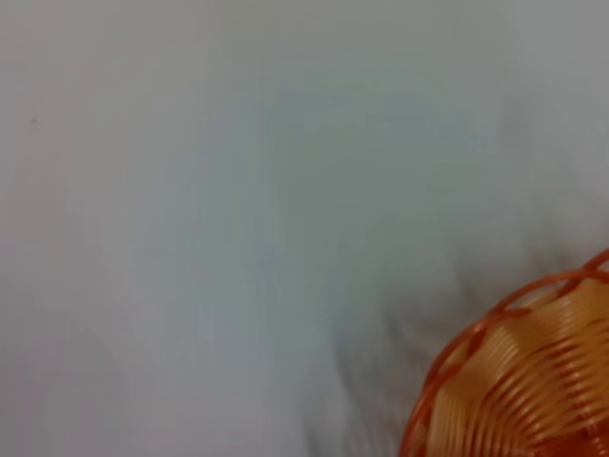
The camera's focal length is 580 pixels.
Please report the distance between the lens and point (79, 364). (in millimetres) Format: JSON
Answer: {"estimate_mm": 221}
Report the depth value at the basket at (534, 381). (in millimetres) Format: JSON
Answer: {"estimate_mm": 190}
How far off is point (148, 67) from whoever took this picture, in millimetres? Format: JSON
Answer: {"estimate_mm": 225}
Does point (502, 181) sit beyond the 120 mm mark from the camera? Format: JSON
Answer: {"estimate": true}
